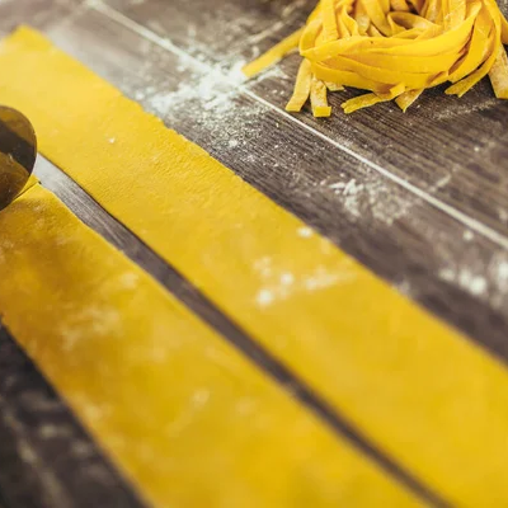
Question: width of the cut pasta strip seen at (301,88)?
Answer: Roughly 0.9 cm

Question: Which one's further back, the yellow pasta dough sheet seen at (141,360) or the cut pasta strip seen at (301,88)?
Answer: The cut pasta strip

